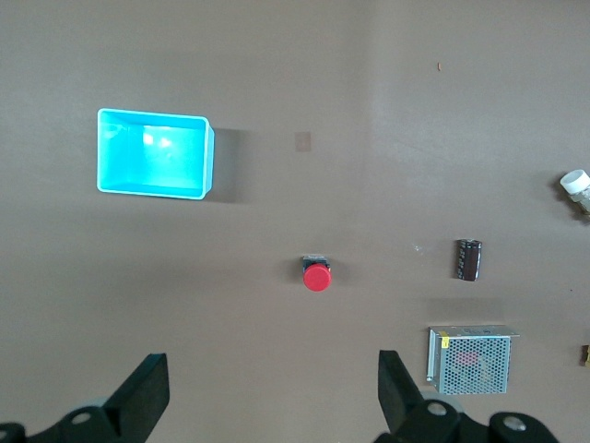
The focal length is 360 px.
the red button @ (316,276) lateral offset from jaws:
Right 3.6 centimetres.
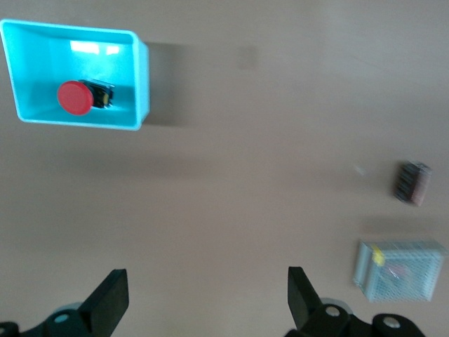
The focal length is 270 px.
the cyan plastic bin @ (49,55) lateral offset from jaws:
Left 22.5 centimetres.
